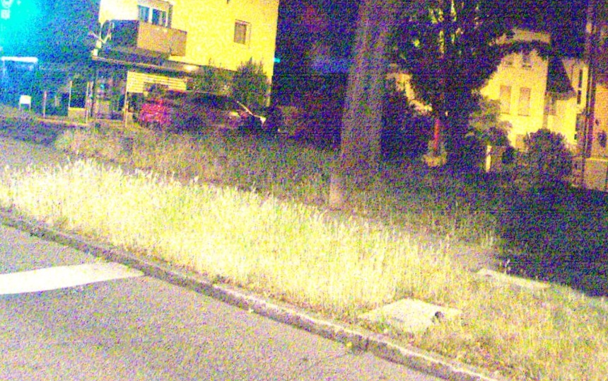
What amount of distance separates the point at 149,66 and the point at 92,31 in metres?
2.79

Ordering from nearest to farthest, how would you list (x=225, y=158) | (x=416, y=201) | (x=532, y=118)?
(x=416, y=201) → (x=225, y=158) → (x=532, y=118)

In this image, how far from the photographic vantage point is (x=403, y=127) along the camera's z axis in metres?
21.3

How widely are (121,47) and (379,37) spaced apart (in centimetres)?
2176

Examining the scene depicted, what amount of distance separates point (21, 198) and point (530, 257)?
560cm

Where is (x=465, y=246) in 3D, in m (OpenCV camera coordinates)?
(1.91, 0.64, 8.12)

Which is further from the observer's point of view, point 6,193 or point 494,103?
point 494,103

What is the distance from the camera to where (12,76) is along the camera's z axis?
35450mm

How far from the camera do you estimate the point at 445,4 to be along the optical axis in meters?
21.5

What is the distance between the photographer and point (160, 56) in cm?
3283

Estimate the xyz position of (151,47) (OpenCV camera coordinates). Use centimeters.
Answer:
(-641, -591, 3076)

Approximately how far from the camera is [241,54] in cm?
3666

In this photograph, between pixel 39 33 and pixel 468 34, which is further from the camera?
pixel 39 33

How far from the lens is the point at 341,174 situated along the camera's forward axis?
1011 centimetres

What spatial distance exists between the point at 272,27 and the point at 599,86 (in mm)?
21218

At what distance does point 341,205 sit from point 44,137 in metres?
7.87

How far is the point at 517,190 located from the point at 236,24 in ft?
80.1

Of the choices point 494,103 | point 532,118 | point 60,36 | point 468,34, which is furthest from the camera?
point 532,118

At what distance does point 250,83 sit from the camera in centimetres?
3280

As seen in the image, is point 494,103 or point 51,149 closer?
point 51,149

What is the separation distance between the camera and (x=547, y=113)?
4165 cm

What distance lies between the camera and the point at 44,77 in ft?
109

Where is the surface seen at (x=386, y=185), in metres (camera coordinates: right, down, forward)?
(1.38, -0.08, 11.57)
